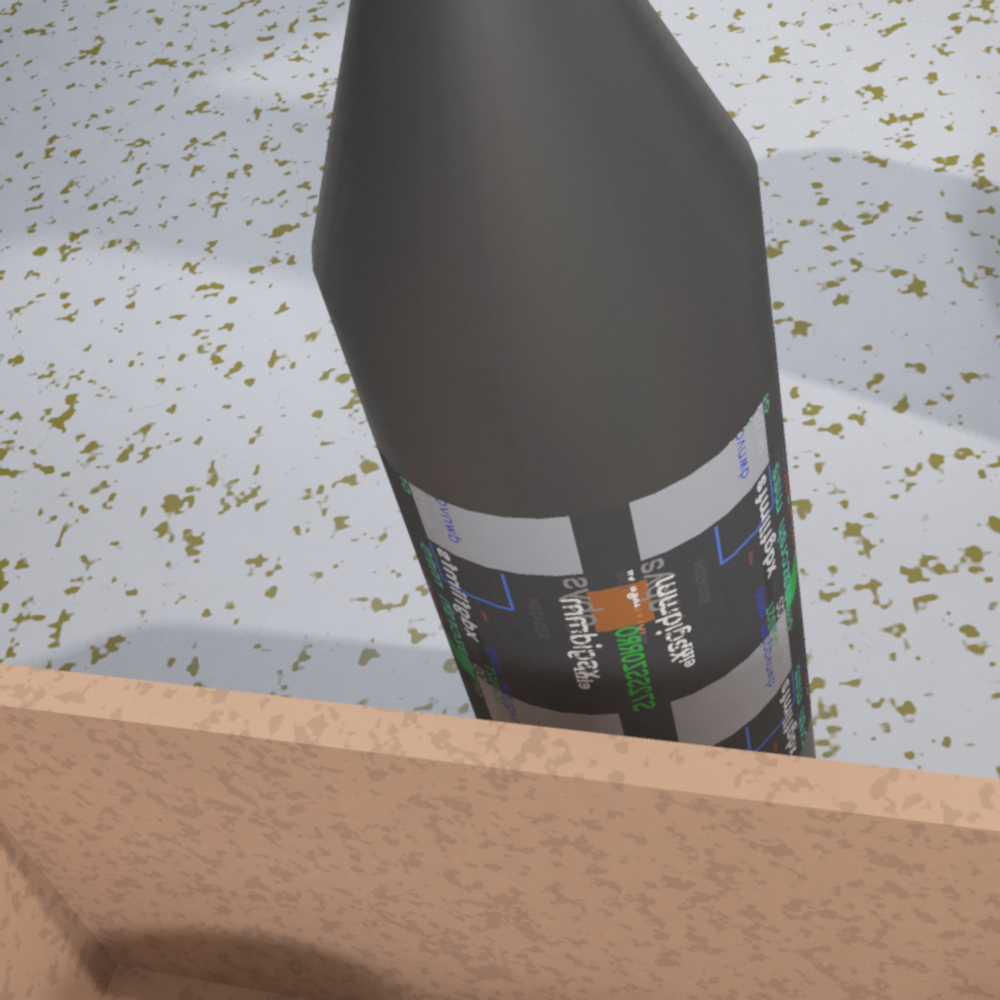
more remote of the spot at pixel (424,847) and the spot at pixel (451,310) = spot at pixel (424,847)
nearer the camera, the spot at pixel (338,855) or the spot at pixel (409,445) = spot at pixel (409,445)
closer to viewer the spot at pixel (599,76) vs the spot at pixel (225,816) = spot at pixel (599,76)
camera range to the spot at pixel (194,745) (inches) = 12
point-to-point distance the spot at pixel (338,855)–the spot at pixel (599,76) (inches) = 6
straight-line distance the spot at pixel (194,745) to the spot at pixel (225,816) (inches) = 1
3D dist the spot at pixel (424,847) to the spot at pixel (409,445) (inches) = 3
